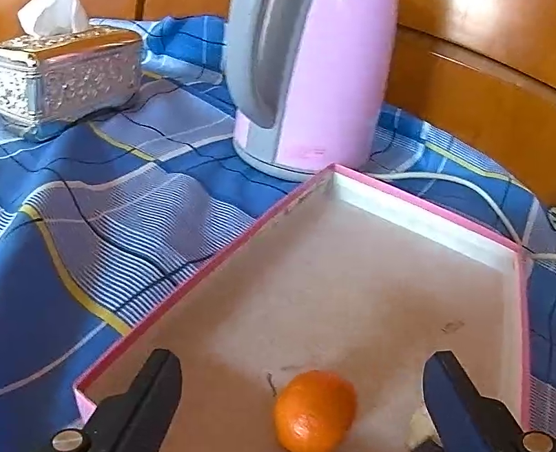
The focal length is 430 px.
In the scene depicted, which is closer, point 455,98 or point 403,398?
point 403,398

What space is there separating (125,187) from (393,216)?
23.6 centimetres

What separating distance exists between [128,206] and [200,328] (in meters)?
0.145

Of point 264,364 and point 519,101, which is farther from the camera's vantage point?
point 519,101

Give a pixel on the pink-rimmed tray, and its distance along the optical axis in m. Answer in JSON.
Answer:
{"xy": [194, 285], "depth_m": 0.218}

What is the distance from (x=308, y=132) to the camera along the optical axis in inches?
14.72

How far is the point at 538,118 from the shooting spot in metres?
0.454

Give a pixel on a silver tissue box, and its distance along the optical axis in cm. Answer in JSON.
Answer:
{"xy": [63, 80], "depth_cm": 38.4}

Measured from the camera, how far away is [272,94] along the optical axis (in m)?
0.353

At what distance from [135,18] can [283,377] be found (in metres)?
0.746

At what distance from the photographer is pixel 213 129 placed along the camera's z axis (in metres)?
0.471

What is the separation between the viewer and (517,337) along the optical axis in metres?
0.233

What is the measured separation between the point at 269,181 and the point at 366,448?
264 millimetres

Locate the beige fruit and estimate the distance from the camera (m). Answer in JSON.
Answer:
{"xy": [419, 440], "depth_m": 0.177}

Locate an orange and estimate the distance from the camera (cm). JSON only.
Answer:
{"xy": [311, 414], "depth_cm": 15.4}

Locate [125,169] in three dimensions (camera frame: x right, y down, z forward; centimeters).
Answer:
(-14.2, -5.2, 37.1)

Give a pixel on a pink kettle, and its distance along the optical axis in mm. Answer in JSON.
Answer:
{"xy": [315, 52], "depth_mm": 336}

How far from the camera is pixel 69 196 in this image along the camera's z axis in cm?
29.1

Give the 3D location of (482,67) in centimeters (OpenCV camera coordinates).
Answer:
(25.9, -20.7, 46.9)

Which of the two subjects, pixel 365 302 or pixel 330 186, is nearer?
pixel 365 302

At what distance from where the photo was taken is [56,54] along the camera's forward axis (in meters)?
0.366

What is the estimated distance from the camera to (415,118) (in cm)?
51.8
